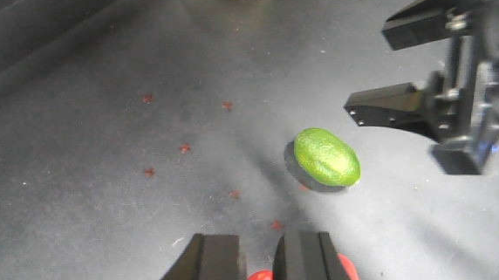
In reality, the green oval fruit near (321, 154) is 5.0 cm wide.
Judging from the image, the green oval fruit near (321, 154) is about 8.2 cm long.
